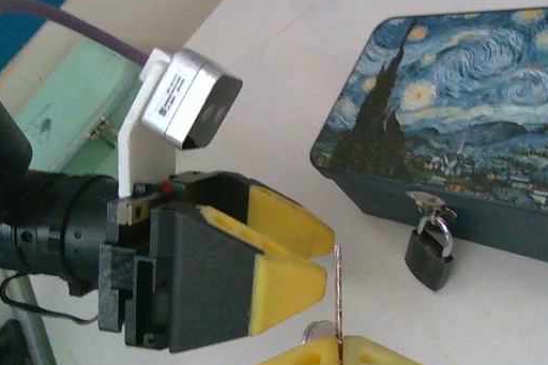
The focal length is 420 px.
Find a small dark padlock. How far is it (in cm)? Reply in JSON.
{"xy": [428, 257], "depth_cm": 25.5}
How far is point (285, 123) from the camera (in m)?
0.424
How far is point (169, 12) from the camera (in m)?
0.654
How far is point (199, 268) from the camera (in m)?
0.165
